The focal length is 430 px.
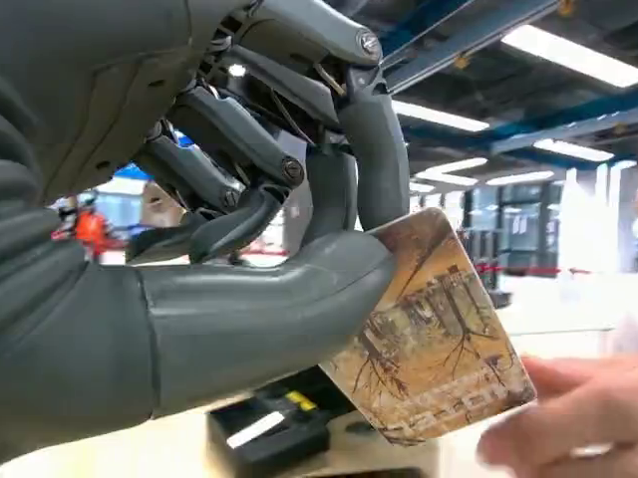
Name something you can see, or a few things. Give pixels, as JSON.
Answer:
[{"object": "sepia picture card", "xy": [429, 348]}]

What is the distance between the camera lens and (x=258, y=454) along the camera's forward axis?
21.81 inches

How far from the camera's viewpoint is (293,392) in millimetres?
723

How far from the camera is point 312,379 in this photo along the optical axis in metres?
0.715

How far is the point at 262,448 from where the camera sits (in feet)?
1.863
